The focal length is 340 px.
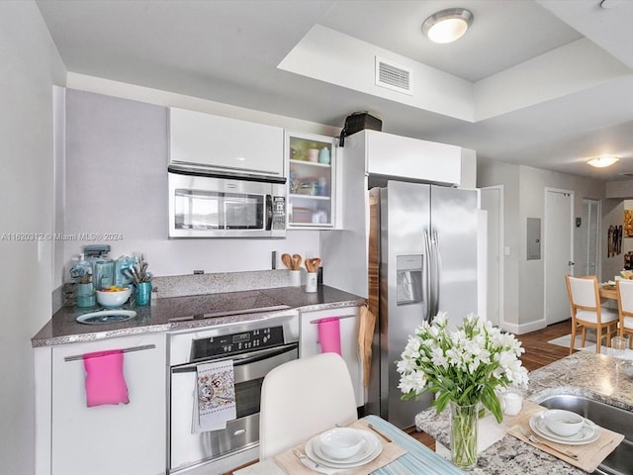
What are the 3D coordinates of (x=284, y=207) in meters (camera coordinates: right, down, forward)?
(-0.23, -0.22, 2.49)

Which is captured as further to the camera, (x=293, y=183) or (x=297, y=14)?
(x=293, y=183)

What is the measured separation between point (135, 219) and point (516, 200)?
480 centimetres

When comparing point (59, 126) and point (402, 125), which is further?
point (402, 125)

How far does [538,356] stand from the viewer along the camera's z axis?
401 cm

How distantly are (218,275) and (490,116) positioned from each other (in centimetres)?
254

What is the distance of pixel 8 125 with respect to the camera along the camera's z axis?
1.22 m

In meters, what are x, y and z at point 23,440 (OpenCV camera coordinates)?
(-1.19, 0.82, 1.39)

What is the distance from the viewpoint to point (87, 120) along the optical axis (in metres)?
1.99

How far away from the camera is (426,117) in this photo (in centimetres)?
283

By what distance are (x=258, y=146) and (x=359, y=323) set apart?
1.44m

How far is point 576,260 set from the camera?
5.87m

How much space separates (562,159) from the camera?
4.56 m

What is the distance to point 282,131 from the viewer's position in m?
2.50

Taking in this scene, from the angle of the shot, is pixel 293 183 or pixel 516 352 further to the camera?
pixel 293 183

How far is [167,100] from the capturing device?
246cm

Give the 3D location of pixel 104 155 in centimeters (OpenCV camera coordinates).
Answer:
(-127, -49, 205)

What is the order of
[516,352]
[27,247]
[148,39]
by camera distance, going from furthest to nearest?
[148,39] → [27,247] → [516,352]

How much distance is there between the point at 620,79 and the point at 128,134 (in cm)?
310

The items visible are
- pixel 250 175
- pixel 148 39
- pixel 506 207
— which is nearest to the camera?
pixel 148 39

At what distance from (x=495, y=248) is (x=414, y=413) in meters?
3.39

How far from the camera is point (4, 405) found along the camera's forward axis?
1.19 meters

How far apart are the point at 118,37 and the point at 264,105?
108 centimetres
